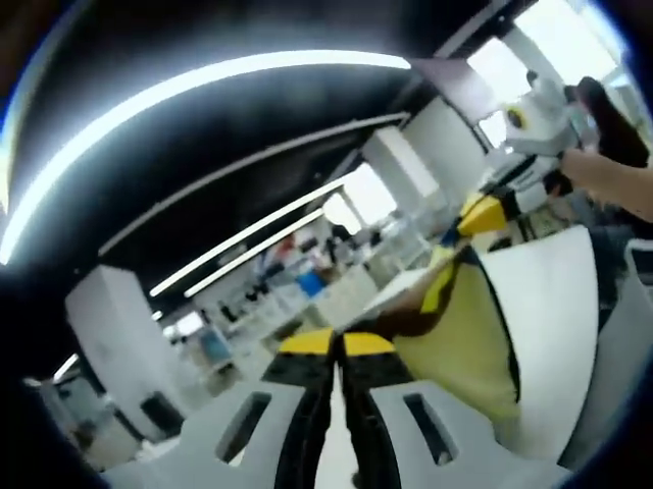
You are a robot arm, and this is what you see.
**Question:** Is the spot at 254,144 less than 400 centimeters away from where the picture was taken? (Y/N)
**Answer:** Y

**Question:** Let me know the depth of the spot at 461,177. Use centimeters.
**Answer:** I'd estimate 432 centimeters.

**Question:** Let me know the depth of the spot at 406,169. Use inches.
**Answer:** 165 inches, roughly.

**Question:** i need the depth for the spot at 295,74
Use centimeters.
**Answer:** Roughly 200 centimeters from the viewpoint.

